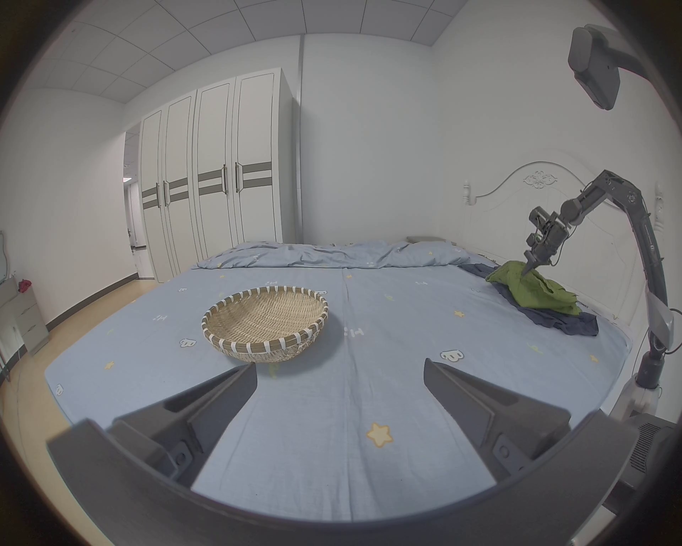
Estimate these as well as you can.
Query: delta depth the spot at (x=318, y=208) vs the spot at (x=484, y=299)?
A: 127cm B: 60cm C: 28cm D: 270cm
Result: A: 127cm
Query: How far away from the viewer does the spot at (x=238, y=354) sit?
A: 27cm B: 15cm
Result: A: 27cm
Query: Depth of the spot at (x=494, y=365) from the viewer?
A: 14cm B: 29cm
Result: B: 29cm
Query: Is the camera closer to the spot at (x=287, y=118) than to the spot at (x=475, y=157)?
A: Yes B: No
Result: B: No
